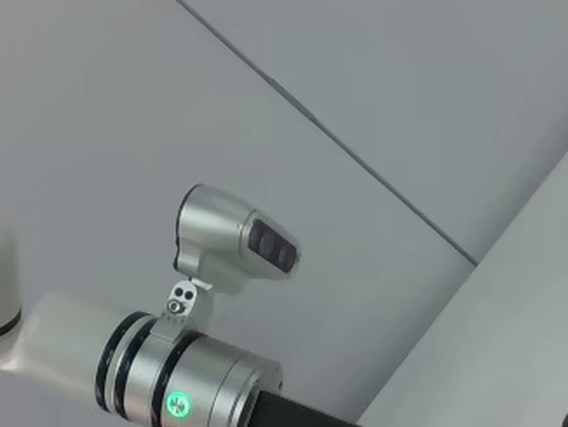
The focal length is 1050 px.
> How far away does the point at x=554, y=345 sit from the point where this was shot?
~66.6 cm
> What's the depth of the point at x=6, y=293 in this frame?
~58.9 cm
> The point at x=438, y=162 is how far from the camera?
~87.5 cm
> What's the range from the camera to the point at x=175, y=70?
~83.3 cm
